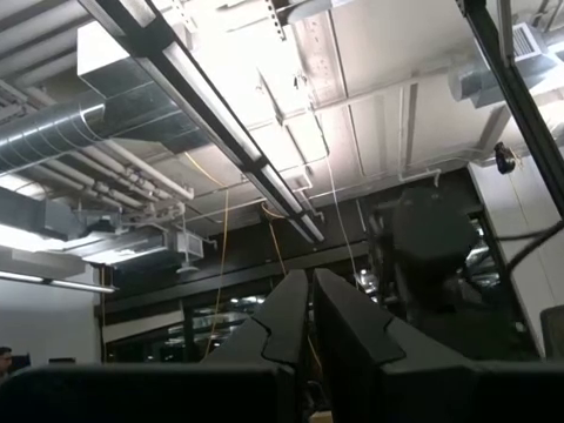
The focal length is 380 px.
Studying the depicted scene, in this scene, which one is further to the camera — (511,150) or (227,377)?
(511,150)

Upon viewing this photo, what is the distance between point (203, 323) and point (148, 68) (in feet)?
12.21

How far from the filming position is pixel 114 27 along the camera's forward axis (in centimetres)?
141.4

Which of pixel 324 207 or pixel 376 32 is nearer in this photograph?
pixel 376 32

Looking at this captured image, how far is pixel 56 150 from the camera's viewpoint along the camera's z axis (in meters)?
2.46

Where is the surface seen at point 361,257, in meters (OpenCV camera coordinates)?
(0.921, 0.542, 4.442)

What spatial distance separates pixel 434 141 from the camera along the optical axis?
3.77m

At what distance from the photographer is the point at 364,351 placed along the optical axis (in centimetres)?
6.4

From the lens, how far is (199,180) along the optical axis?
3.87m

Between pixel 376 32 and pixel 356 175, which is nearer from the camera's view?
pixel 376 32

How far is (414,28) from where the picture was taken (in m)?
2.51

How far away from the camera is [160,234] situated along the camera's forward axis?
4.49m

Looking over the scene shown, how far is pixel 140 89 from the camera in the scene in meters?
2.05

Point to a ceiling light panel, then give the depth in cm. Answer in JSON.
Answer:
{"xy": [287, 72], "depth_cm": 265.6}

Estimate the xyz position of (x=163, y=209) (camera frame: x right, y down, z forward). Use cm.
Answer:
(-127.5, -1.8, 408.9)

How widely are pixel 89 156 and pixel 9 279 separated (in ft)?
5.91

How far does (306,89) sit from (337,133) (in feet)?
2.30

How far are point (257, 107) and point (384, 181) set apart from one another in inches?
79.88
